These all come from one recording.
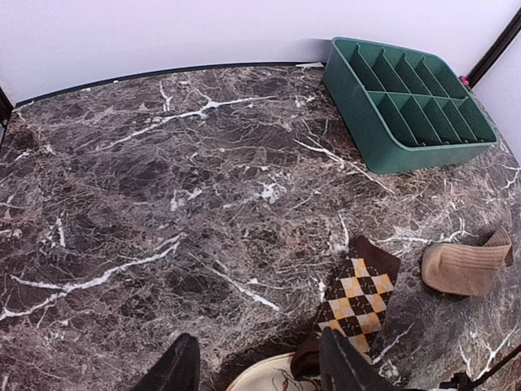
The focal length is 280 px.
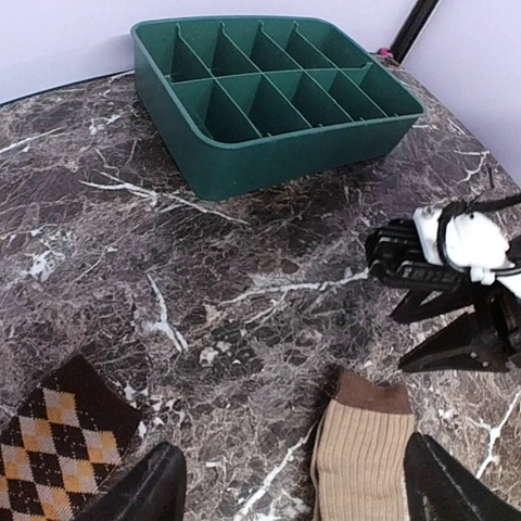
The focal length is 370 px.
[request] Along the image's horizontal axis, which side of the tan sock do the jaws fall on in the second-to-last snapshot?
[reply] left
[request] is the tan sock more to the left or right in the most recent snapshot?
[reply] right
